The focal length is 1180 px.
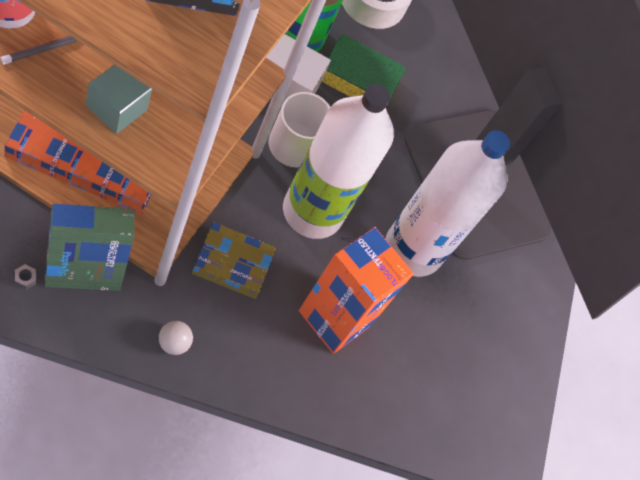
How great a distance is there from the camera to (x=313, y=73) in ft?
5.419

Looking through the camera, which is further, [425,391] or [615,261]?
[425,391]

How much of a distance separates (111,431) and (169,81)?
102.7 centimetres

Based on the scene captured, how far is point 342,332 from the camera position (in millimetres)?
1508

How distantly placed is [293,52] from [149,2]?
0.252 metres

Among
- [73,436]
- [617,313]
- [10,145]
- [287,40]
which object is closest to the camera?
[10,145]

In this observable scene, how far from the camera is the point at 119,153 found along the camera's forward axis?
1368mm

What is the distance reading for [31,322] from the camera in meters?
1.483

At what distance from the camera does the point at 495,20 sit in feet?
5.186

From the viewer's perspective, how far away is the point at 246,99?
1440 millimetres

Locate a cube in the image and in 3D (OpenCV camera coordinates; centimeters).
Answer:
[117, 98], at (-23.0, -16.0, 133.9)

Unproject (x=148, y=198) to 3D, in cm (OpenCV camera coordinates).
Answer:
(-22.9, -5.5, 157.9)

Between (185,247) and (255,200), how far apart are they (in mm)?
124

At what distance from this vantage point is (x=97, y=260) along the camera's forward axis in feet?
4.710

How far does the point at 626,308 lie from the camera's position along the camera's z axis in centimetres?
242.5

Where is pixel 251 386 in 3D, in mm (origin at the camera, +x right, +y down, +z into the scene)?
(-88, 188, 1519)

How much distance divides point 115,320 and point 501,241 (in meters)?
0.561

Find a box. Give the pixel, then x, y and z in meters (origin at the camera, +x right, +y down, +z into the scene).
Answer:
(88, 246), at (-0.274, 0.008, 1.397)

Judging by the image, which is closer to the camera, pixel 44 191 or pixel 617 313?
pixel 44 191
